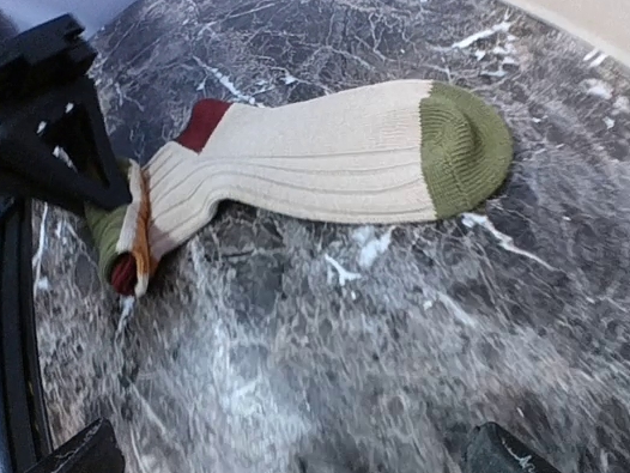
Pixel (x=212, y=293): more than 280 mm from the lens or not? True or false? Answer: false
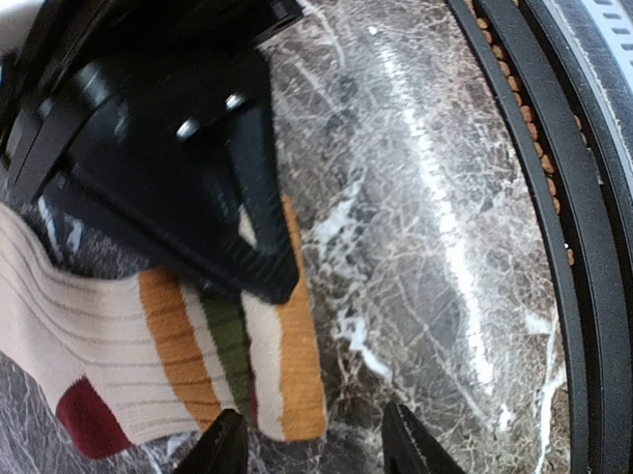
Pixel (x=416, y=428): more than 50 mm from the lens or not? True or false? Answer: true
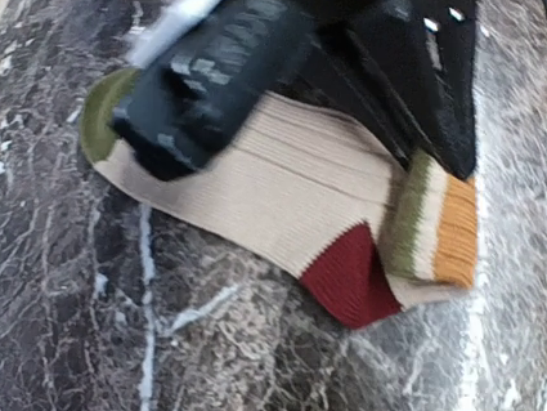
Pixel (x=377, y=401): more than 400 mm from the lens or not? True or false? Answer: false
